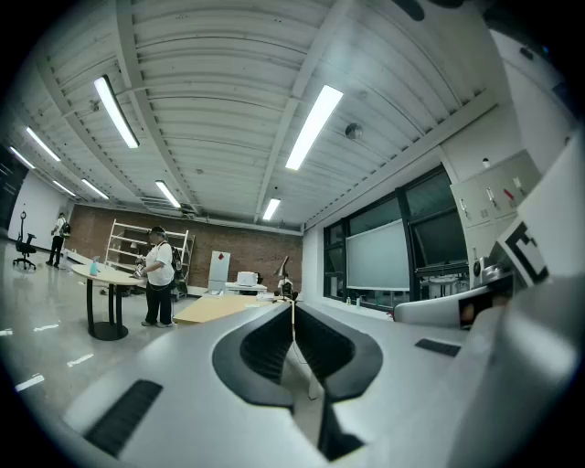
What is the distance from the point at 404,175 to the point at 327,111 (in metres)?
1.77

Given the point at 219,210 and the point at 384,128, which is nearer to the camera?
the point at 384,128

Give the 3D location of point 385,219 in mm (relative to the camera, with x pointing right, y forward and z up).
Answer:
(1951, 2584, 300)

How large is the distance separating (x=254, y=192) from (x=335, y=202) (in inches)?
81.09

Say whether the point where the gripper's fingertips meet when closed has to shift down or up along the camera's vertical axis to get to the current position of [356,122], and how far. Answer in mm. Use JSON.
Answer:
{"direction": "up", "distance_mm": 1499}

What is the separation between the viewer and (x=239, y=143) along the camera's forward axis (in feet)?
5.99

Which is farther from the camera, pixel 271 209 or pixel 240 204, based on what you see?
pixel 240 204

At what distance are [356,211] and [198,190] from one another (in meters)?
4.13

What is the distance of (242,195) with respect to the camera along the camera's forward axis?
3.33m

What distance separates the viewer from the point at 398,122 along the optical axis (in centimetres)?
123.6

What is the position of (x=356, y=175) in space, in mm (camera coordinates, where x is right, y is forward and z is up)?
(1233, 2433, 1133)

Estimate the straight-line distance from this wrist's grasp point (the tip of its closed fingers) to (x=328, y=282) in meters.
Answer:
4.31

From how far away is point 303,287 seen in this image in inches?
190.37

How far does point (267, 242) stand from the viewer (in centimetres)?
495.0

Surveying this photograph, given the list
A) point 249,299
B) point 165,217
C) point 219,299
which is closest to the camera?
point 219,299

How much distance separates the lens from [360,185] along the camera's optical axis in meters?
2.62

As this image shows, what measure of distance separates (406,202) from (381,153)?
103.0 cm

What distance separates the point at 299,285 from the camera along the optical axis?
16.316 ft

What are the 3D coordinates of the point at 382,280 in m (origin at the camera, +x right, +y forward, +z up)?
(1.783, 2.383, -0.917)

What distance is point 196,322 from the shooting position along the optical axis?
2.104 ft

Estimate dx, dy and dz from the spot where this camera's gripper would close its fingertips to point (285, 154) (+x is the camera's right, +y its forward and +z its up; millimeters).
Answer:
(-121, 1954, 1362)

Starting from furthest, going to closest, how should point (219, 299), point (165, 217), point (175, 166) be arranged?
point (165, 217)
point (175, 166)
point (219, 299)

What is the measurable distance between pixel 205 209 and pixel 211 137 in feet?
10.26

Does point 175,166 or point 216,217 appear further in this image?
point 216,217

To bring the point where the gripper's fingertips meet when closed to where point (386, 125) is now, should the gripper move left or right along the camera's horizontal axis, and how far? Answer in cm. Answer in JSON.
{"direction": "right", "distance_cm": 123.5}

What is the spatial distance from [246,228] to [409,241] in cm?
463.2

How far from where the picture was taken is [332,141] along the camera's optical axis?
5.729 ft
